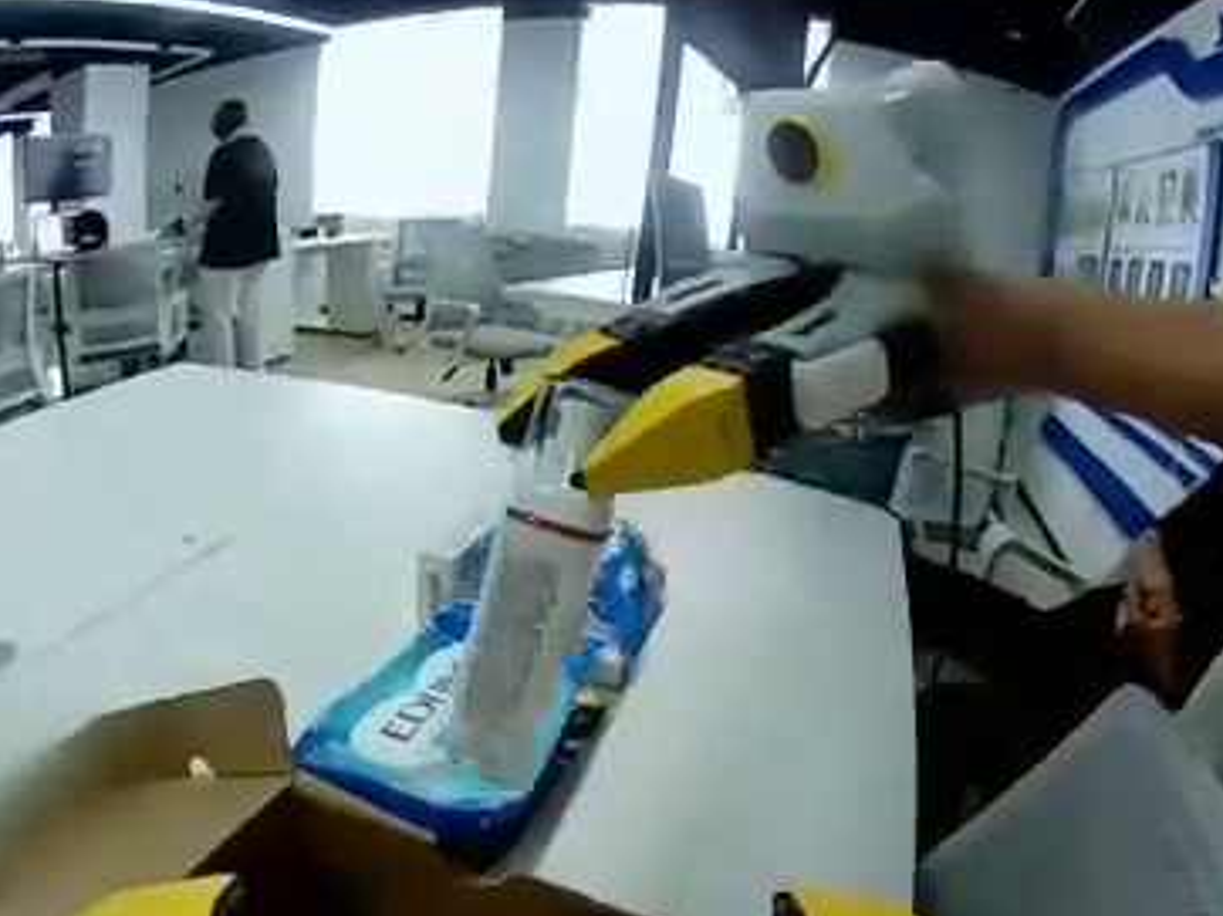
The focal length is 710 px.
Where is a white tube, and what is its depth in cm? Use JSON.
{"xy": [552, 535], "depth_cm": 18.9}
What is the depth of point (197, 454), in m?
0.771
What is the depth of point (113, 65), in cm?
393.3
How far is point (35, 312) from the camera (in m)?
2.097
